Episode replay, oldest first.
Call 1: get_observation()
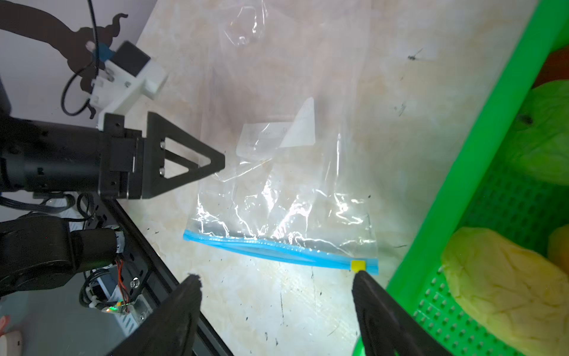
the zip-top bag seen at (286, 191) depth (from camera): 26.6 cm
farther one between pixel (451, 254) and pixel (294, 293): Pixel (294, 293)
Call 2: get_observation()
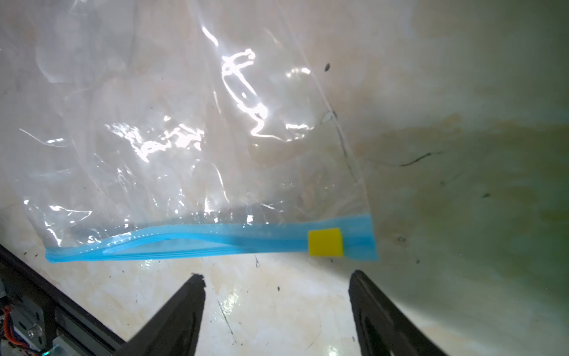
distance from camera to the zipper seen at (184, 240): 14.0 cm
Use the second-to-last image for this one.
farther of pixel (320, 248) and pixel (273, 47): Pixel (273, 47)
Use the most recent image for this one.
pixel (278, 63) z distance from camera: 9.9 cm
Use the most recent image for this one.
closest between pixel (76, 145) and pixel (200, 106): Pixel (200, 106)
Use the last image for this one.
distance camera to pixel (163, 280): 15.7 cm
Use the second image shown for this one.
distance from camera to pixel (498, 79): 7.4 cm
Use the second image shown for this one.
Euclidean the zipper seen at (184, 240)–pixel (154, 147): 6.3 cm
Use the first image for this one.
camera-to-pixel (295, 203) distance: 25.9 cm
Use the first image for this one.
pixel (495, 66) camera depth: 20.2 cm
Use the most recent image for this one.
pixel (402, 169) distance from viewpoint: 9.0 cm
